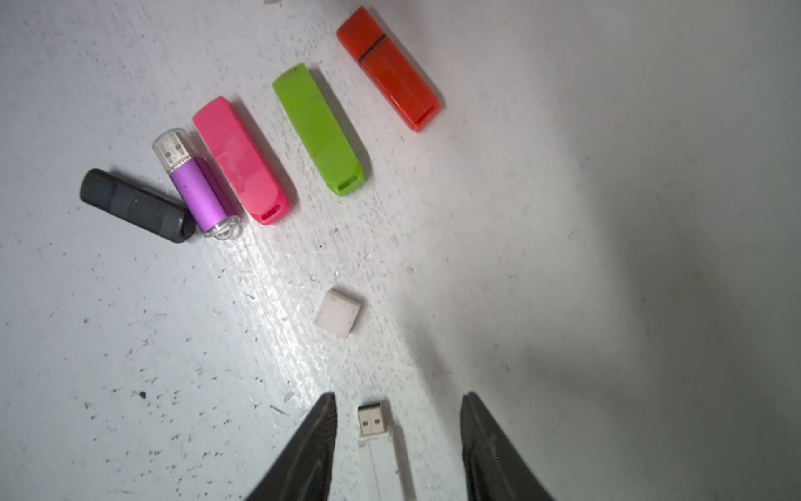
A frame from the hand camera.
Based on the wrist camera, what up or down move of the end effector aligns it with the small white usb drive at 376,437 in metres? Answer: According to the wrist camera, the small white usb drive at 376,437 sits relative to the claw's center line at 0.054m down.
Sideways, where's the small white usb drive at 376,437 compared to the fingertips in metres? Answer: I need to move sideways to line up with the small white usb drive at 376,437, and the move is 0.011m left.
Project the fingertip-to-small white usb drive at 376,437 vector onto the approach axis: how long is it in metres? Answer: In the pointing direction, the distance still to close between the jaws and the small white usb drive at 376,437 is 0.024m.
